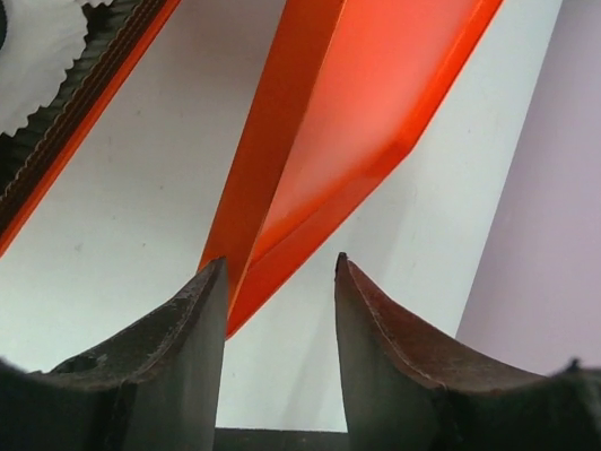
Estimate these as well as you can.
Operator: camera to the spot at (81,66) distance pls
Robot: 7.5 inches
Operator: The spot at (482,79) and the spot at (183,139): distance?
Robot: 15.5 inches
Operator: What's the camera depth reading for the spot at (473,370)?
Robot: 2.8 inches
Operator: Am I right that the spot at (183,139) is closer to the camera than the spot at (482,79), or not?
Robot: Yep
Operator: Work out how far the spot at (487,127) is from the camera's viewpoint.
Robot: 22.4 inches
